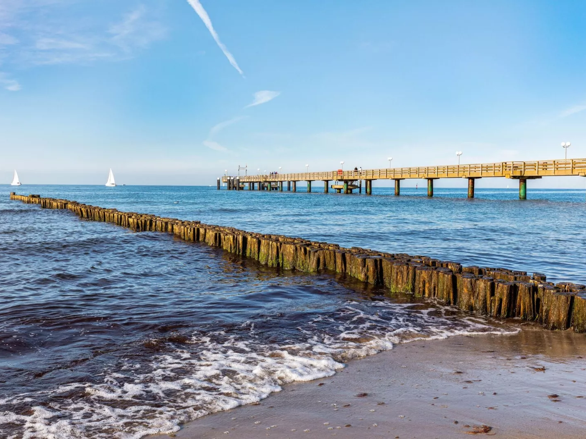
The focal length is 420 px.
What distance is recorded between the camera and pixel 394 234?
21.6 meters

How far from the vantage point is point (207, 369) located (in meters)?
5.40

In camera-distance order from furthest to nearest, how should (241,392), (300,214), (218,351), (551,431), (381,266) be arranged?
1. (300,214)
2. (381,266)
3. (218,351)
4. (241,392)
5. (551,431)

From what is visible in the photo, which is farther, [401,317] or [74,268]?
[74,268]

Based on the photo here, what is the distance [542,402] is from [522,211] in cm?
3768

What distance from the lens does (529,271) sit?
479 inches

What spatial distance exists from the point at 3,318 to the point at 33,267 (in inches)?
227

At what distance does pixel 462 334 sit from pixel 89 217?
96.6 ft

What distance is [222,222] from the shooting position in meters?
30.7

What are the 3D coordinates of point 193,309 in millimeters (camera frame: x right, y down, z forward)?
(-1950, 1778, 8274)

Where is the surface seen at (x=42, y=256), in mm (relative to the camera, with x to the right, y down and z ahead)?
(-8841, 1314, 14907)

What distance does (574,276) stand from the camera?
11388 millimetres

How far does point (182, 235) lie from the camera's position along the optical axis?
19648mm

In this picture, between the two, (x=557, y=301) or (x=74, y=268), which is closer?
(x=557, y=301)

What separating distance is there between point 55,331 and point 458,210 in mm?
37581

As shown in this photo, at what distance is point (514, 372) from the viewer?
519cm

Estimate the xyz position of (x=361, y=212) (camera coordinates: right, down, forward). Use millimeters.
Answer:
(5957, -584, 36536)

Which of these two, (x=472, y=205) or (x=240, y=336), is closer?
(x=240, y=336)

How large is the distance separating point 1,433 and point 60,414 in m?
0.50

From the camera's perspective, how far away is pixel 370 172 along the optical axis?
72567mm

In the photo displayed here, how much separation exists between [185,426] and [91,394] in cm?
140

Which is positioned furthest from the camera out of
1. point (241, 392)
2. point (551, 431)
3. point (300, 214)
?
point (300, 214)

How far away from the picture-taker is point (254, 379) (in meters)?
5.08
